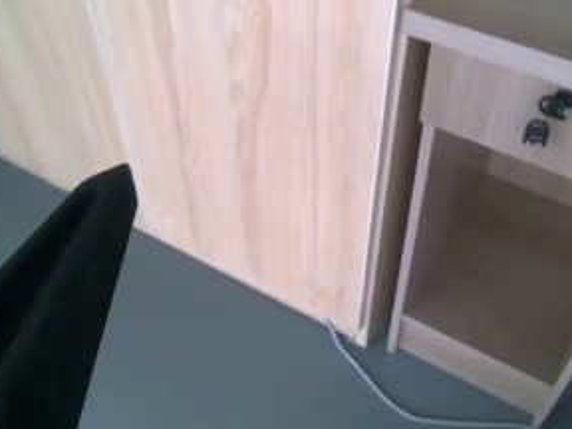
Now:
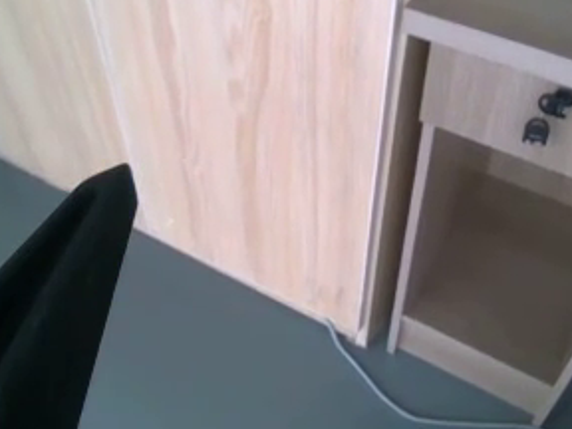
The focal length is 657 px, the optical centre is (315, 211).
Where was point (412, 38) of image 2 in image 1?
[412, 40]
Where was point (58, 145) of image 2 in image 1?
[58, 145]
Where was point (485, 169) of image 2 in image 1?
[486, 169]
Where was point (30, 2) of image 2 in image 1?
[30, 3]
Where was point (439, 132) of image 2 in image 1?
[440, 133]
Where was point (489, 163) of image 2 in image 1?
[489, 164]
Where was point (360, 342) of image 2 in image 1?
[360, 342]
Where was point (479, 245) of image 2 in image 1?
[479, 245]
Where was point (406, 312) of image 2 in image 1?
[406, 312]
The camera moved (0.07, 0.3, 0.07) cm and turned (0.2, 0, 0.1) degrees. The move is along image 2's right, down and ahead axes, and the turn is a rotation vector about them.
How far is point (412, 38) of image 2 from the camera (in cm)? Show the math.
Match in image 1: (412, 40)
Lens distortion: small
With the camera's turn undone = (412, 40) rotated by (-0.2, 0, -0.1) degrees = (412, 42)
Parallax in y = 42 - 38 = 4 px, too small to triangulate
Depth ≈ 62.6 cm
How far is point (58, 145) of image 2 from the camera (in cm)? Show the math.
Match in image 1: (58, 145)
Lens distortion: small
With the camera's turn undone = (58, 145) rotated by (-0.2, 0, -0.1) degrees = (58, 148)
Parallax in y = 148 - 145 = 3 px, too small to triangulate
Depth ≈ 105.8 cm
